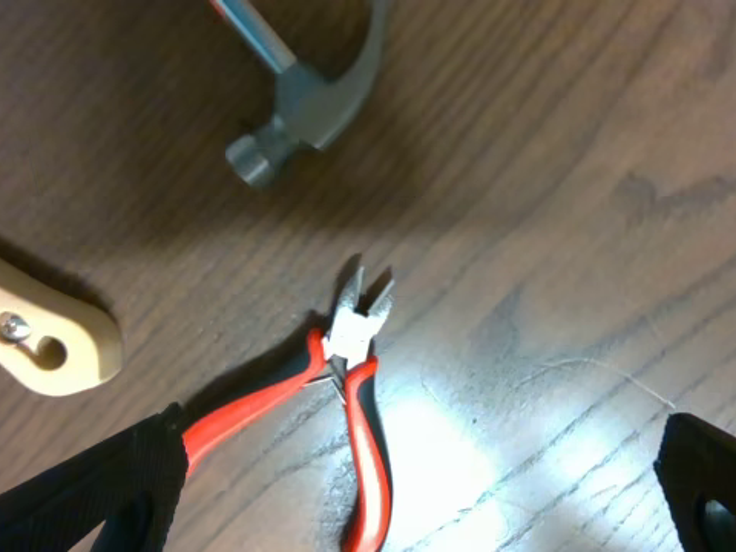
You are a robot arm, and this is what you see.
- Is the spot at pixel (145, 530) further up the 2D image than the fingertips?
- No
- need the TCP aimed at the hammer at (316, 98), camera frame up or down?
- Up
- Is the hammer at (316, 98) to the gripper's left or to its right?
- Left
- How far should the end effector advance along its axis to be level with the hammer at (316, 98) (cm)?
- 7.9 centimetres
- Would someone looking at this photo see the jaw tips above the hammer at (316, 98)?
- No
